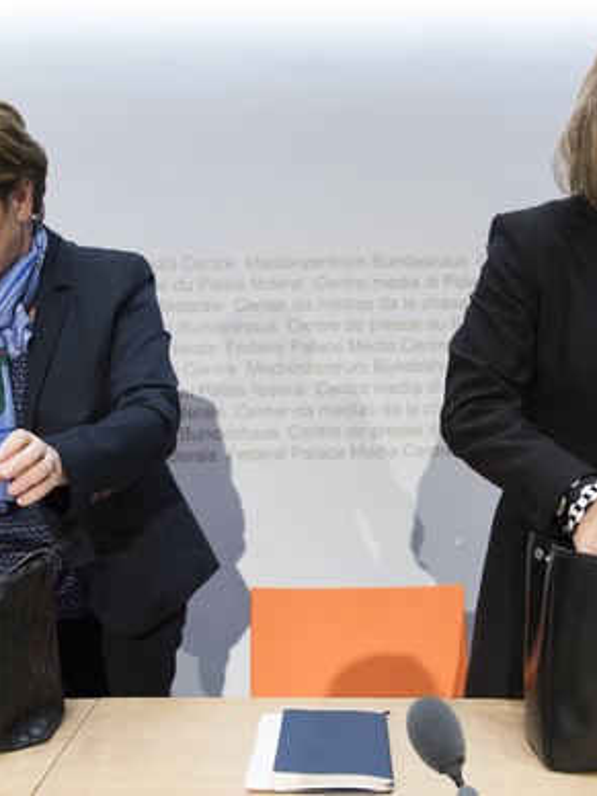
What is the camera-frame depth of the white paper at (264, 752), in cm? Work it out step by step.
Edge pixels: (265, 713), (259, 792)
Real size across the view ≈ 9.3 cm
Size in pixels = √((265 − 259)² + (792 − 713)²) = 79 px
Focal length ≈ 1230 px
Distance from the camera = focal length × real size ÷ size in pixels = 1230 × 9.3 ÷ 79 = 144.8 cm
